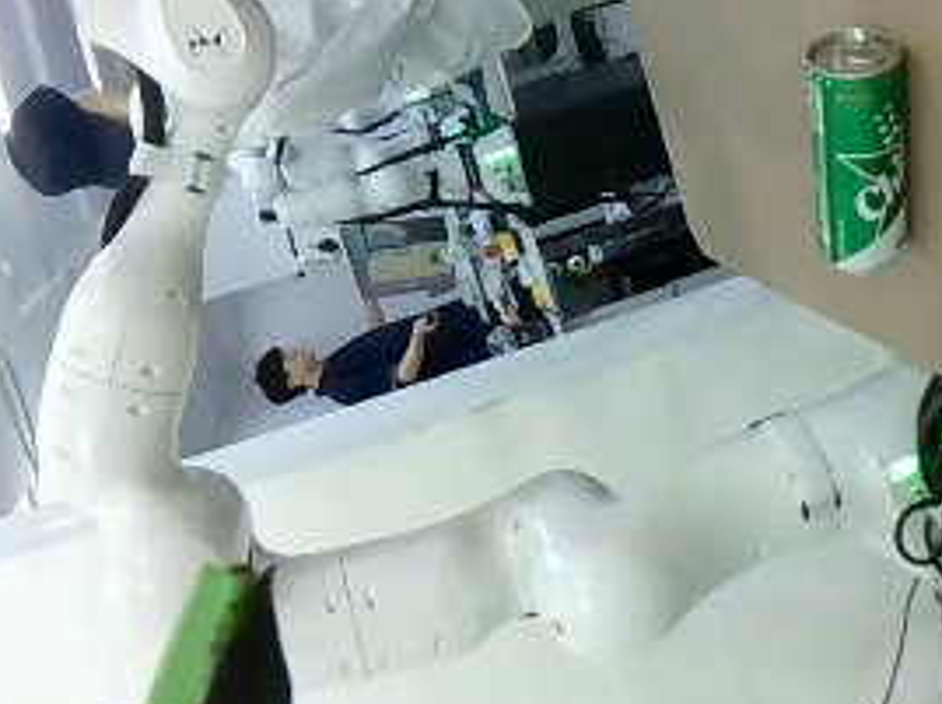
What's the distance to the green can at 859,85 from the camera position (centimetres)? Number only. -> 64.7
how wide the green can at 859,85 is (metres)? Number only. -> 0.050
